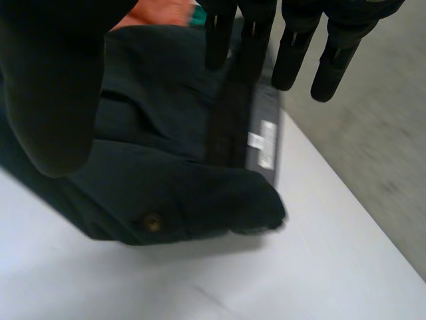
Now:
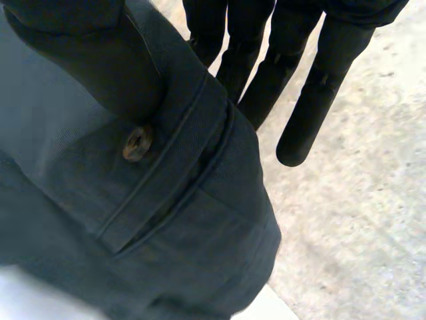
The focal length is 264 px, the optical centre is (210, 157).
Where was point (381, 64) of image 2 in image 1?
out of view
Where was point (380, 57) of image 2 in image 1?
out of view
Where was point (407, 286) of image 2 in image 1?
out of view
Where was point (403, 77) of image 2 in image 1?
out of view
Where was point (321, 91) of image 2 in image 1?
moved
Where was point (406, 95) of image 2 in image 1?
out of view
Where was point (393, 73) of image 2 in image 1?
out of view
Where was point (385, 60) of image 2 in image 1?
out of view
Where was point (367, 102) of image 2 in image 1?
out of view
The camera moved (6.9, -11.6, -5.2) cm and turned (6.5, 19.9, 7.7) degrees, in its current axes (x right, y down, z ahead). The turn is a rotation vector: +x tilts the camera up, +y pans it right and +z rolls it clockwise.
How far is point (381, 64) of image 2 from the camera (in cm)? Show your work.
Same point in image 1: out of view, so can't triangulate
Depth by eye ≈ 58.0 cm
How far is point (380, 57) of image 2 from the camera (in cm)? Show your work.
Same point in image 1: out of view, so can't triangulate
Depth by eye ≈ 58.1 cm
